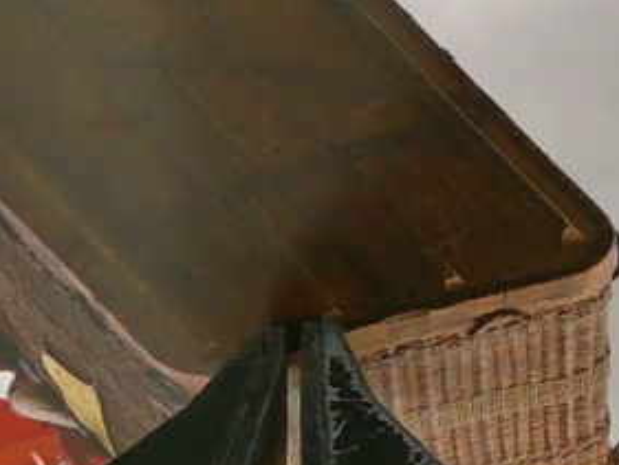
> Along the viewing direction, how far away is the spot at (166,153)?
136 mm.
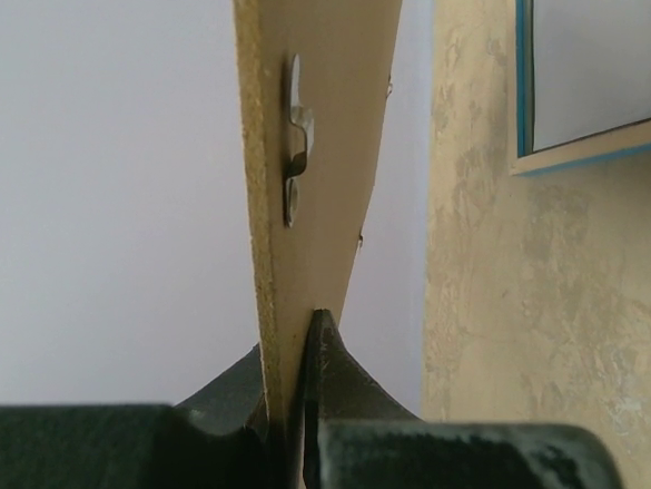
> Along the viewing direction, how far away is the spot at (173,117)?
622 mm.
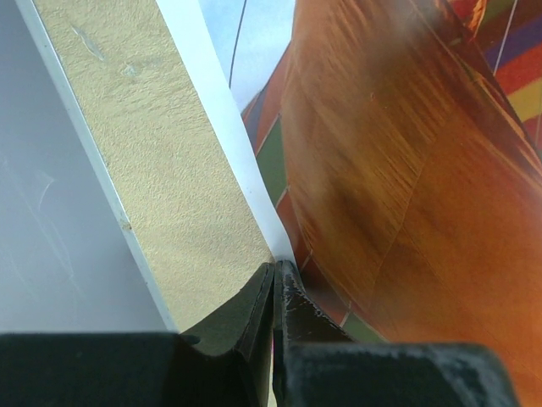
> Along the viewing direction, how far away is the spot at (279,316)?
89 mm.
